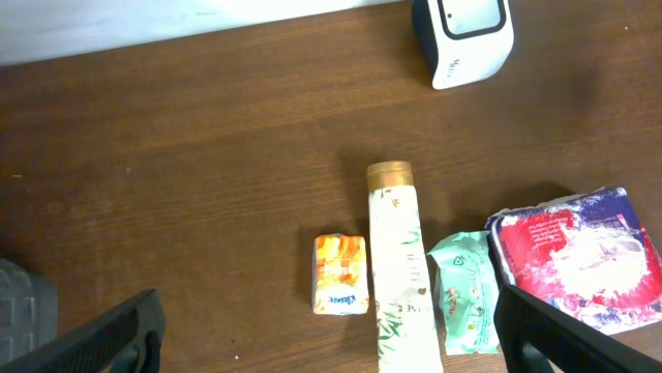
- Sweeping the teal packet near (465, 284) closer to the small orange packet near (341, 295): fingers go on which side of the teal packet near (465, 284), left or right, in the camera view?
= right
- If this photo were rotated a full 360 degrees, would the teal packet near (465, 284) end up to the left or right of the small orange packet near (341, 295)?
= right
